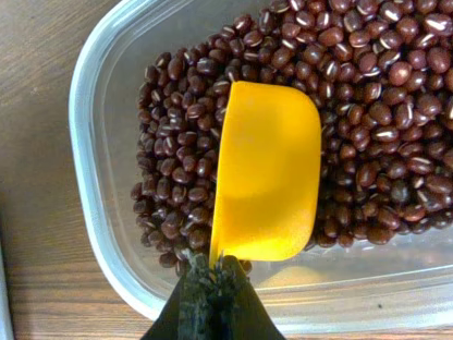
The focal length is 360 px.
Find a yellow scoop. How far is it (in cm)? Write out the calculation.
Location: (269, 165)
Endpoints: (218, 171), (318, 180)
Size in pixels = √((318 - 218)² + (180 - 171)²) = 100 px
Real size ≈ 3.2 cm
Depth = focal length × real size / size in pixels = 360 × 3.2 / 100 = 11.5 cm
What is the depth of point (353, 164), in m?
0.126
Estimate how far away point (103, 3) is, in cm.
24.4
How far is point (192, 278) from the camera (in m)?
0.077
